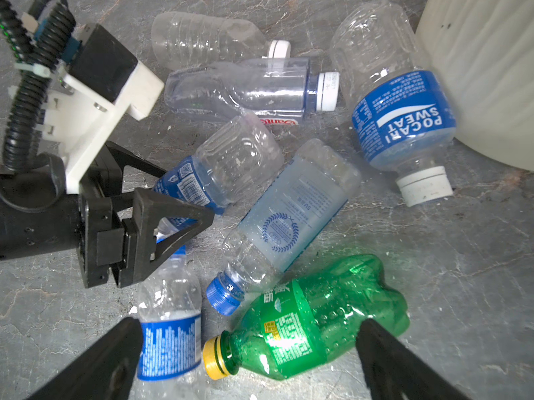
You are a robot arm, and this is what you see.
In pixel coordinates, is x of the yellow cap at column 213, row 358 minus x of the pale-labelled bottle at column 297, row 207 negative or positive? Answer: negative
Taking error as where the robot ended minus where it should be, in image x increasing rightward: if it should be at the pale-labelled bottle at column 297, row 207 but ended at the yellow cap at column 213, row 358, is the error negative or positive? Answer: negative
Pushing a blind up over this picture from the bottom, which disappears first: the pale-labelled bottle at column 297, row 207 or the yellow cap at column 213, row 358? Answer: the yellow cap
